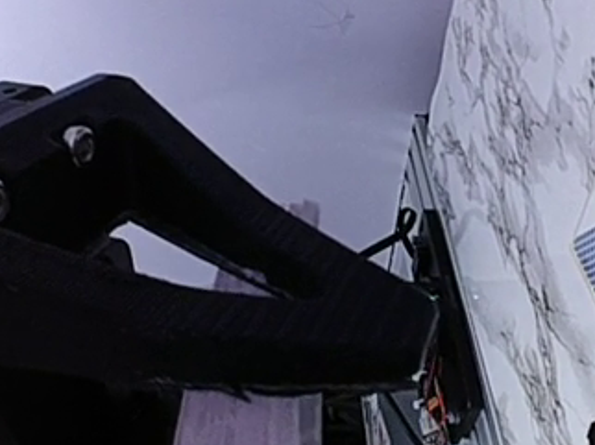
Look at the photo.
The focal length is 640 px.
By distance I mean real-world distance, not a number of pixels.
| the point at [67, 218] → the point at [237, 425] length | 5 centimeters |
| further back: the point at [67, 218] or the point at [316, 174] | the point at [316, 174] |
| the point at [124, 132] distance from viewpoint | 11 centimeters |
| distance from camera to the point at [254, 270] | 10 centimeters |
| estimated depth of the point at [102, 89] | 11 centimeters |
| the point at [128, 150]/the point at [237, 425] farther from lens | the point at [128, 150] |
